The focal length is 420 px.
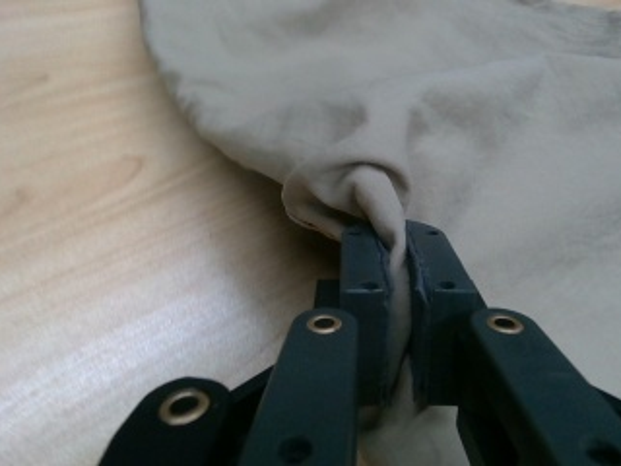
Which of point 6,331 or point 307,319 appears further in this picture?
point 6,331

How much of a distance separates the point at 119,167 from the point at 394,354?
0.143m

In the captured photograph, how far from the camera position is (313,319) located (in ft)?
0.240

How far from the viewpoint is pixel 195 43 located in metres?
0.181

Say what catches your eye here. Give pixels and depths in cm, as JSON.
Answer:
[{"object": "shorts", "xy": [377, 204], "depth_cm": 9.8}]

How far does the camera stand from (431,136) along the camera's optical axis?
151 millimetres

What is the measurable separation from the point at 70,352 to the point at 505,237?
0.495 ft

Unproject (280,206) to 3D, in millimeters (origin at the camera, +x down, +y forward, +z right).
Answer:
(-11, 181, -12)

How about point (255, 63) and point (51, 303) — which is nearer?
point (51, 303)

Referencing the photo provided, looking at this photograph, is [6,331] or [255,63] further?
[255,63]

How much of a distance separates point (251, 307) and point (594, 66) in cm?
18.2

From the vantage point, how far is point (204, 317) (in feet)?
0.497

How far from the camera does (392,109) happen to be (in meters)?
0.136

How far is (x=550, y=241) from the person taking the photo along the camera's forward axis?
15.5cm

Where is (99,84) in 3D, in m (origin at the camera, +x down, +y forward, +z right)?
(-0.069, 0.203, -0.097)

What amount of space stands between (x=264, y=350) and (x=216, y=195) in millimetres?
69

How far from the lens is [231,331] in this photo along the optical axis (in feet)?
0.493

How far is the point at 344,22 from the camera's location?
0.199 metres
